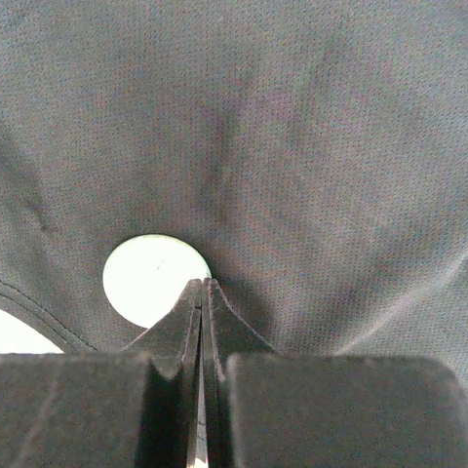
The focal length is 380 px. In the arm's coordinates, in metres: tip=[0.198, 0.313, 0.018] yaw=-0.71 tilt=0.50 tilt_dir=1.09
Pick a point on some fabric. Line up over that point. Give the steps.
Fabric: pixel (326, 145)
Going straight down, the gripper lands at: (203, 283)
Offset right in the image: about 0.042 m
Offset up in the image: about 0.054 m
Image right, in the arm's axes = (cos(yaw), sin(yaw)) = (cos(-0.71), sin(-0.71)) = (0.758, -0.652)
Image up, in the arm's axes = (-sin(yaw), cos(yaw)) = (0.652, 0.758)
Move = offset right * image right + offset up * image up = 0.042 * (0.758, -0.652) + 0.054 * (0.652, 0.758) = (0.067, 0.014) m
Target = tip + move = (0.198, 0.313) + (0.067, 0.014) = (0.265, 0.327) m
Length of the move = sqrt(0.067^2 + 0.014^2) = 0.068 m
Lined up before the move (within 0.02 m)? 0.068 >= 0.02, so no
